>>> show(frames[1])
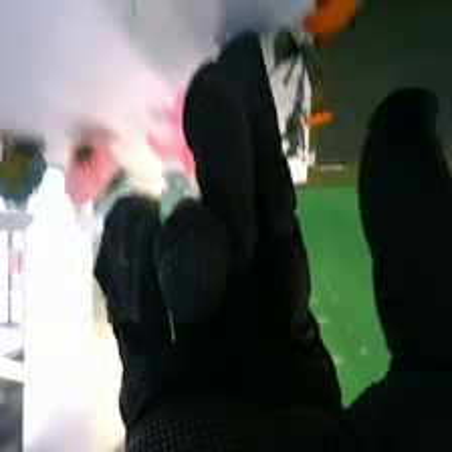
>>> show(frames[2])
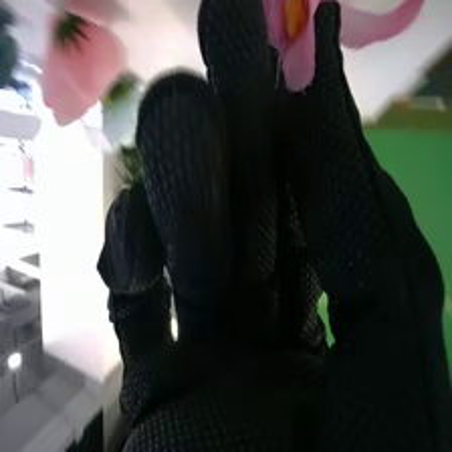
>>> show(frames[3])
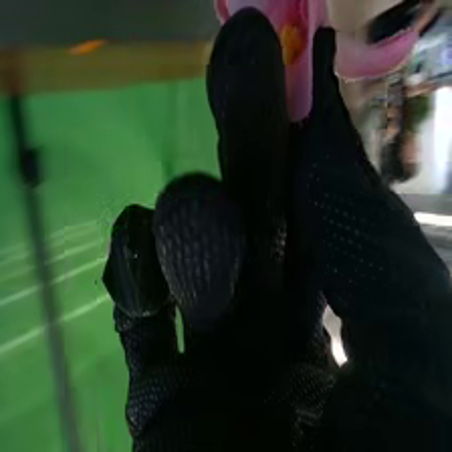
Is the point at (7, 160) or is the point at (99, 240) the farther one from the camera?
The point at (99, 240) is further away.

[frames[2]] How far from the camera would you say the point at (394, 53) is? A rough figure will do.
14 cm from the camera.

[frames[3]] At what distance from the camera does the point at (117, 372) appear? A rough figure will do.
I'd say 41 cm.

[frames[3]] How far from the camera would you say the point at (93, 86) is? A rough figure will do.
Roughly 34 cm.

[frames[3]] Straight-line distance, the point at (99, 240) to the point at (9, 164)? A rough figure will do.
approx 13 cm

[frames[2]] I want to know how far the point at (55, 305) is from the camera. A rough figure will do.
The point at (55, 305) sits about 275 cm away.

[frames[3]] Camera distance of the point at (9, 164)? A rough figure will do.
31 cm or so.

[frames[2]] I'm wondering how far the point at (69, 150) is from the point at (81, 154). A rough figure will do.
Somewhere around 16 cm.

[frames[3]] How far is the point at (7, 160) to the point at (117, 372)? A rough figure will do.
I'd say 24 cm.

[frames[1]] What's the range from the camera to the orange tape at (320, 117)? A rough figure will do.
The depth is 16 cm.

